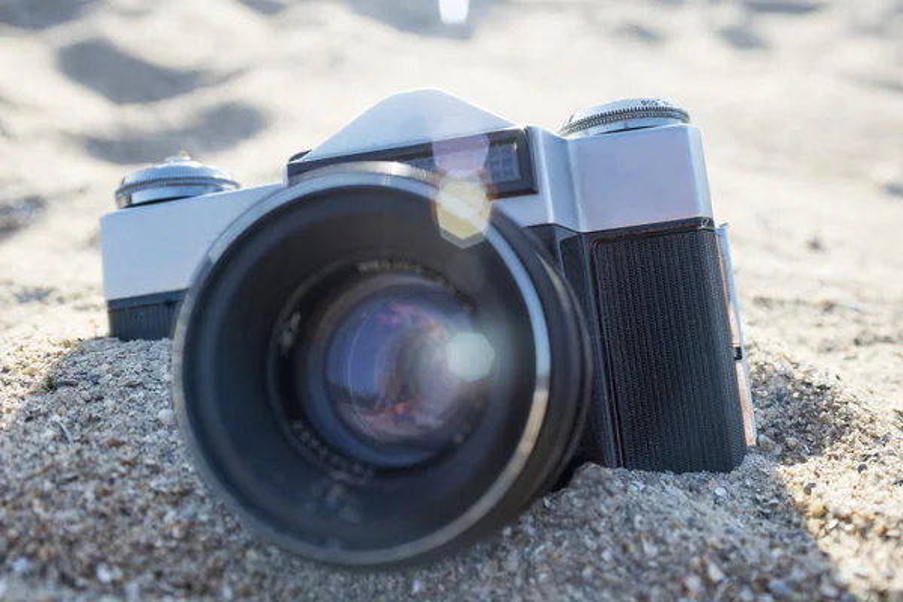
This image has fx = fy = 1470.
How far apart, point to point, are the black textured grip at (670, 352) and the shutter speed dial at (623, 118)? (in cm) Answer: 4.9 cm
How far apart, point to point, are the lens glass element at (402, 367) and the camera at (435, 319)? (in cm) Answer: 1.2 cm
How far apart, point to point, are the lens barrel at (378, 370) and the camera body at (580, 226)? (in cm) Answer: 5.2 cm
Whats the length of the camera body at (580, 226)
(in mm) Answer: 124 mm
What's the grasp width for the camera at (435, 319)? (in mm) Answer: 114 mm
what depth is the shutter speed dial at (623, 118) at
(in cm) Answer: 30.2 cm
